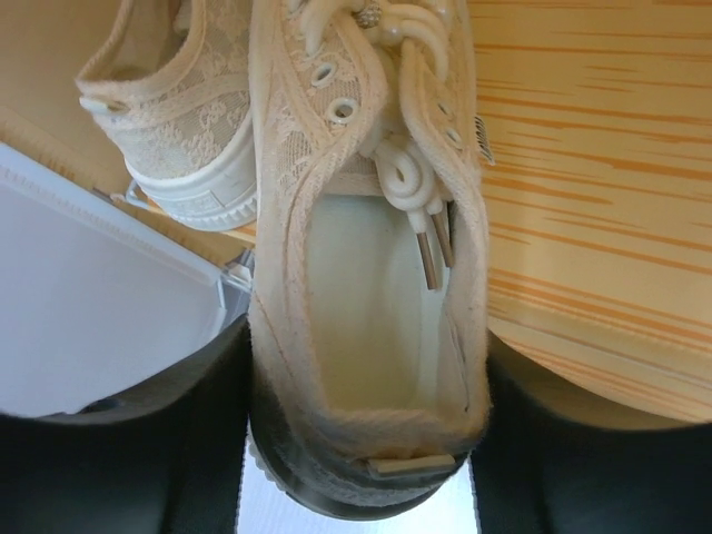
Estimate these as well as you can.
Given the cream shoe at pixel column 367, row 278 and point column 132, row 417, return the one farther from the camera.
the cream shoe at pixel column 367, row 278
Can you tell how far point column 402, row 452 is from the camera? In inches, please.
3.8 in
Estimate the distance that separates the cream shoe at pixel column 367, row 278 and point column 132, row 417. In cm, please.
8.0 cm
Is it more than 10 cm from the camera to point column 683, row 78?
yes
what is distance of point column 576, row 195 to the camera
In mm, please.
177 mm
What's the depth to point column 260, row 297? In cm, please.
10.3 cm
